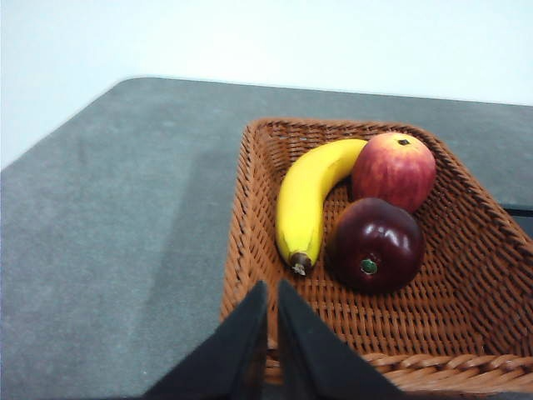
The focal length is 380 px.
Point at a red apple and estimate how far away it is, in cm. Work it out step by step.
Location: (395, 171)
Endpoints: (357, 161), (434, 179)
Span in pixels = √((434 − 357)² + (179 − 161)²) = 79 px
Actual span ≈ 6.5 cm
Distance = focal length × actual span / span in pixels = 380 × 6.5 / 79 = 31.3 cm
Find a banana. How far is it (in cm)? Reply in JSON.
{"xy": [317, 171], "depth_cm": 33.1}
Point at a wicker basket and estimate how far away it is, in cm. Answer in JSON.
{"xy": [454, 332], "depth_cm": 24.5}
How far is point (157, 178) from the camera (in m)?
0.399
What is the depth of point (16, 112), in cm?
72.5
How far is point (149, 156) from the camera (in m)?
0.440
